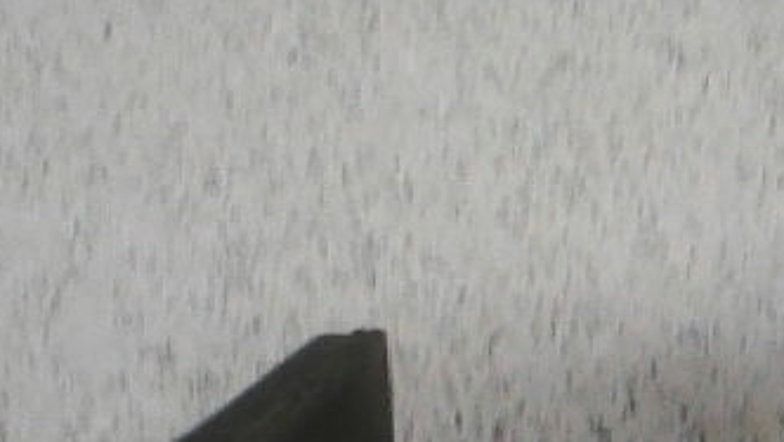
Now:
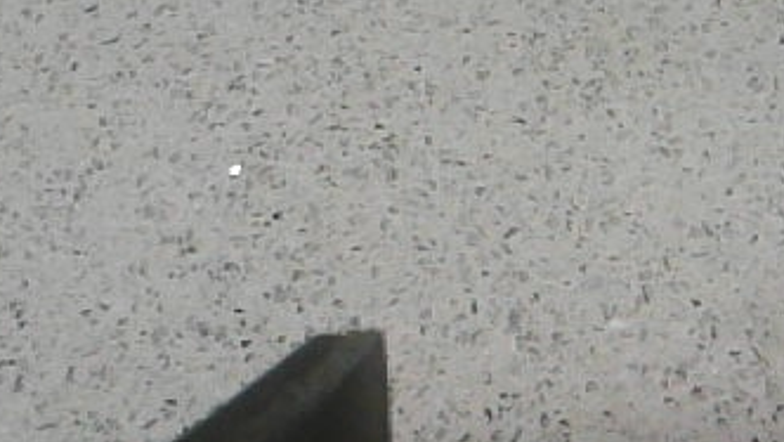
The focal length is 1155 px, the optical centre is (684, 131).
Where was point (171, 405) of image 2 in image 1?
out of view
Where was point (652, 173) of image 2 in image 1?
[636, 280]
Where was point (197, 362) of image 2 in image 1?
out of view
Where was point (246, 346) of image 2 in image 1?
out of view
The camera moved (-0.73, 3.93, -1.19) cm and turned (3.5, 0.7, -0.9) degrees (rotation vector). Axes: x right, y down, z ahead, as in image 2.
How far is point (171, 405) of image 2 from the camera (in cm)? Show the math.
Same point in image 1: out of view, so can't triangulate
Depth ≈ 24.6 cm
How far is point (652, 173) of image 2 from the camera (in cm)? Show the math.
Same point in image 1: (636, 280)
Lens distortion: small
Corrected for the turn = (636, 280) rotated by (-3.5, -0.7, 0.9) degrees = (618, 352)
Parallax in y = 352 - 173 = 179 px
Pixels from centre = 352 - 131 = 221 px
Depth = (focal length * move down - pixels from centre * move ahead) / parallax = (1155 * 3.93 - 221 * (-1.19)) / 179 = (4539.15 - (-262.99)) / 179 = 4802.14 / 179 = 26.8 cm
